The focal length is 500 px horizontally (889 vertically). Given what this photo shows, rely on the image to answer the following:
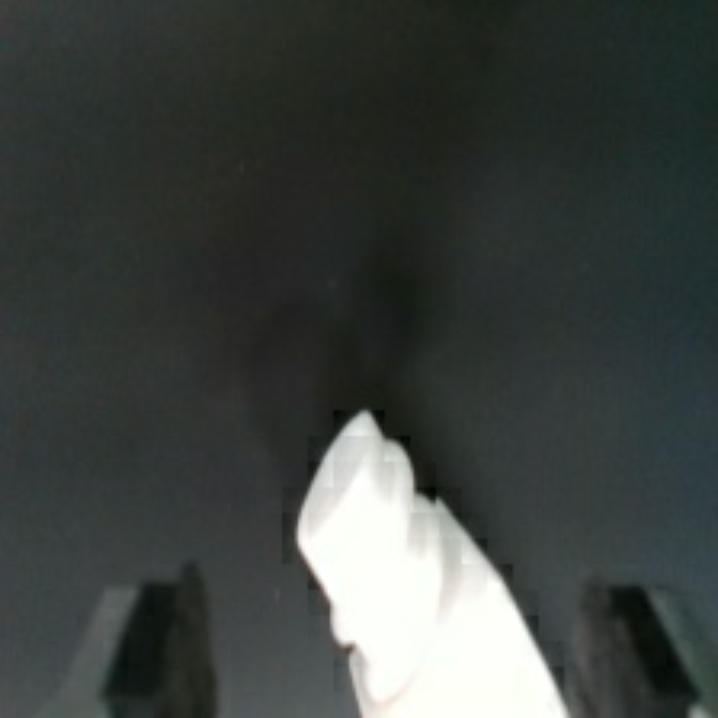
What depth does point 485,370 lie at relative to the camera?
0.125 meters

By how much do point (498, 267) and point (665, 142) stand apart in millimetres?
50

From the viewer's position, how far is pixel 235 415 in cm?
11.1

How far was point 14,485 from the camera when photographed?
0.102m

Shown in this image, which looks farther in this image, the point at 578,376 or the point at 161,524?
the point at 578,376

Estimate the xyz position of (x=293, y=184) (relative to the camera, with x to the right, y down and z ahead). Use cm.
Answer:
(-1.5, -2.1, 11.1)

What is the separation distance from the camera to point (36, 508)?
10.3cm

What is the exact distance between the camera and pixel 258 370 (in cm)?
11.1

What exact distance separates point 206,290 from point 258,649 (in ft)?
0.154

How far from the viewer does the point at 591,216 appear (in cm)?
12.9

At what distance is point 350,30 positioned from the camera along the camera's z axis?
0.111m

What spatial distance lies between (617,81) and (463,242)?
0.047m

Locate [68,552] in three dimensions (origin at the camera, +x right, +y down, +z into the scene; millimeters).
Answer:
(-61, 23, 105)

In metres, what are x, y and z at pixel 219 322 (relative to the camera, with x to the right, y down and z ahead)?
(-0.031, -0.004, 0.109)

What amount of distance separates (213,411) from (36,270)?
0.122 feet

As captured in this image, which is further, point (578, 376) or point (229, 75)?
point (578, 376)

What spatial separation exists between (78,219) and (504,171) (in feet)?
0.308

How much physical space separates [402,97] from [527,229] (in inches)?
1.43

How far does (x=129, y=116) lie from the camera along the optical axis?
4.03 inches

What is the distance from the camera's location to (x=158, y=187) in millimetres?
104
